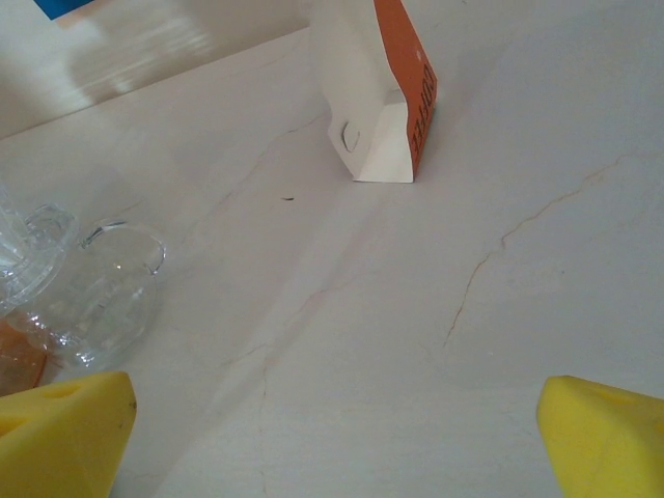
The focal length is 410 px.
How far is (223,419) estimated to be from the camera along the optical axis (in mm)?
273

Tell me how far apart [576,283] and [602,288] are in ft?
0.04

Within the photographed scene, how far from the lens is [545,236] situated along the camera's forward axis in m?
0.27

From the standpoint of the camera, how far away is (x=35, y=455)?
2.56 inches

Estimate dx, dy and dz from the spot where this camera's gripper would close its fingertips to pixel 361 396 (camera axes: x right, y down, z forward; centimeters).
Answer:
(1.8, 5.7, 15.6)

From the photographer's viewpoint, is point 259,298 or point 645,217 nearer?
point 645,217

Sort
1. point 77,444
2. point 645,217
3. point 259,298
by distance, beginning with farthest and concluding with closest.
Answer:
point 259,298, point 645,217, point 77,444

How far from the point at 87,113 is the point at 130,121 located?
0.460 feet

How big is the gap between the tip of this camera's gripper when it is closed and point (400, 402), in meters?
0.16

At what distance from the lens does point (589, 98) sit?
321 millimetres

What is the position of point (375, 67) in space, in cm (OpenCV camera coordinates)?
(4.3, -17.2, 38.5)

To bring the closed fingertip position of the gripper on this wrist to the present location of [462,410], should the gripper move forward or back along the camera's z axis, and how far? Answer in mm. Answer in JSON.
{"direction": "forward", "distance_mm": 132}

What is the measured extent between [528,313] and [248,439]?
19.1 centimetres

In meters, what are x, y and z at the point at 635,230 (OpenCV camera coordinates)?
(0.189, -0.011, 0.249)

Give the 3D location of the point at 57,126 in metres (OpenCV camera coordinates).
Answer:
(-0.465, -0.210, 0.689)

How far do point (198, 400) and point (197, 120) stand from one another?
1.203 feet

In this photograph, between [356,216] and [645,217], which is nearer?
[645,217]

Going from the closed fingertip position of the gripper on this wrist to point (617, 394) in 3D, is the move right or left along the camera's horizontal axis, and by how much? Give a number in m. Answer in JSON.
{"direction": "right", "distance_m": 0.056}

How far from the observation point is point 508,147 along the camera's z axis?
321 mm

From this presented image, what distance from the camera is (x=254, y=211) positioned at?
0.38 meters

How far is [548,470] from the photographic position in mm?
197

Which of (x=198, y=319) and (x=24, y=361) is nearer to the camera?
(x=198, y=319)

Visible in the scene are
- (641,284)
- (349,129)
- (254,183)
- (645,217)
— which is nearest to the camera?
(641,284)

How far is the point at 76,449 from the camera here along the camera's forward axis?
0.07 m

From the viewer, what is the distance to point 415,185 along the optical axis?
33.3 centimetres

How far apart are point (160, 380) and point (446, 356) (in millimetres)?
213

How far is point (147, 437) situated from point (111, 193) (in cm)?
32.1
